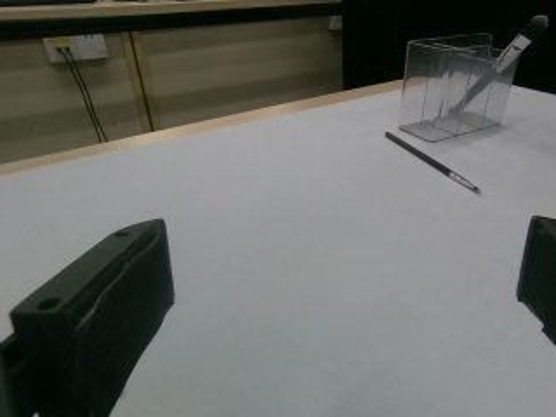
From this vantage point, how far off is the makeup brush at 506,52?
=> Looks like 39.8 cm.
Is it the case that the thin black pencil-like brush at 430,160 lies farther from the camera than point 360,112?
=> nope
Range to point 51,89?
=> Its depth is about 128.7 cm.
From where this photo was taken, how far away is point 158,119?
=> Close to 153.1 cm.
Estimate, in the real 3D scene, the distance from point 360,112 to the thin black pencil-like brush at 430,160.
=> Approximately 16.0 cm.
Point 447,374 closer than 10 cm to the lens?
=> nope
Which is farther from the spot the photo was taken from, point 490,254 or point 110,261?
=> The more distant is point 490,254.
